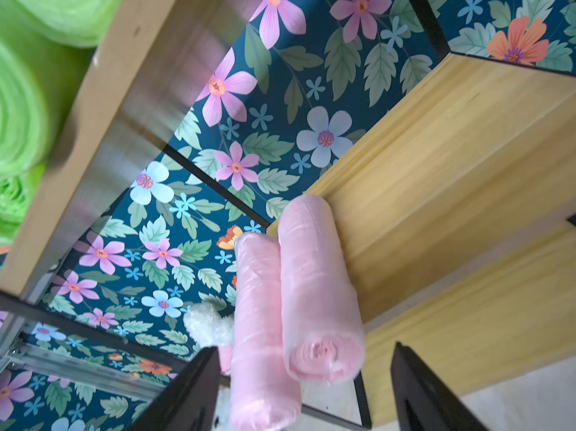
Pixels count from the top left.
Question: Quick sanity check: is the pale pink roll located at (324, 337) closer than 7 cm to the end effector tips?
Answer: yes

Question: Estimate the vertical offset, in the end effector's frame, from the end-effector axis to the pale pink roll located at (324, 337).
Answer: down: 2.1 cm

